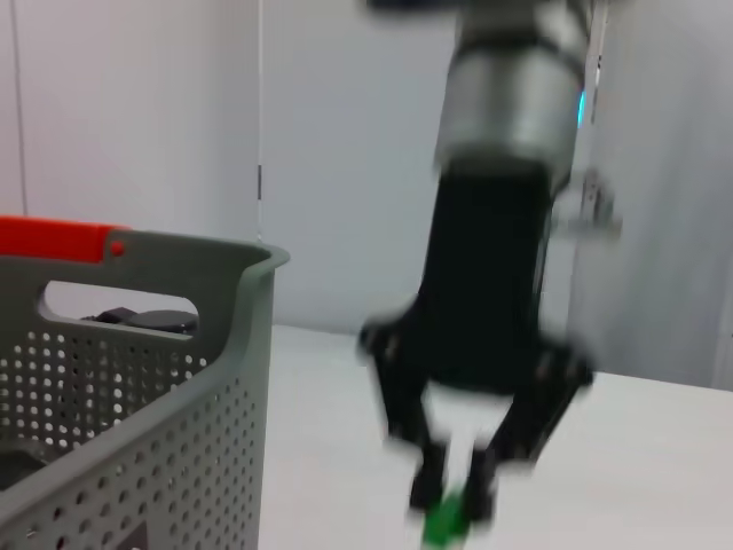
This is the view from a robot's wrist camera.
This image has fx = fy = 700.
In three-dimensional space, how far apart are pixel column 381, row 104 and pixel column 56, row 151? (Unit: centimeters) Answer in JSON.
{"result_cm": 39.4}
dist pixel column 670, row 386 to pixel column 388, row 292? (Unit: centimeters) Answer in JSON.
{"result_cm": 33.4}
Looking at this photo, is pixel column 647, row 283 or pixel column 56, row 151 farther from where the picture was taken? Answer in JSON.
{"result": "pixel column 647, row 283"}
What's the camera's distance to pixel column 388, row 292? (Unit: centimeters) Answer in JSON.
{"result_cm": 87.5}
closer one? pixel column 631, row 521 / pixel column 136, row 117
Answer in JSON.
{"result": "pixel column 631, row 521"}
